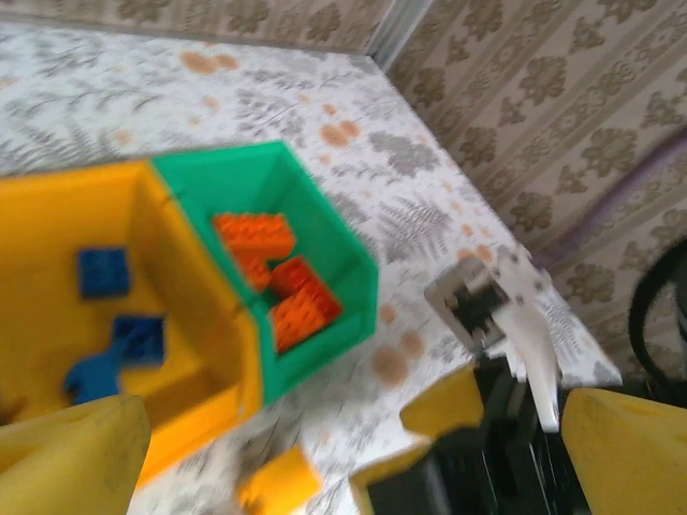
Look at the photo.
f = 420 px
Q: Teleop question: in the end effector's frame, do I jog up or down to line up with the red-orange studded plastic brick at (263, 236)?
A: Down
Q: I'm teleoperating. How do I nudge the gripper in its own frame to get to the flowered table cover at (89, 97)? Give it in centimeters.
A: Left: 24.2 centimeters, then up: 3.9 centimeters, then forward: 34.1 centimeters
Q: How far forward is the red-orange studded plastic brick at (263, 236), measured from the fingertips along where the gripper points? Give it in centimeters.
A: 24.4 centimeters
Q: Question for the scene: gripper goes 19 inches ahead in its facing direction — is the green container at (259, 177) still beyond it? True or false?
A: False
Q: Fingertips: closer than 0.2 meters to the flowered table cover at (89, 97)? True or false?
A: False
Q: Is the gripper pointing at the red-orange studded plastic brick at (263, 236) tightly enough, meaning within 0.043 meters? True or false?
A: False
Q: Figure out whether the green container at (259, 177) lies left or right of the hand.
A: Left
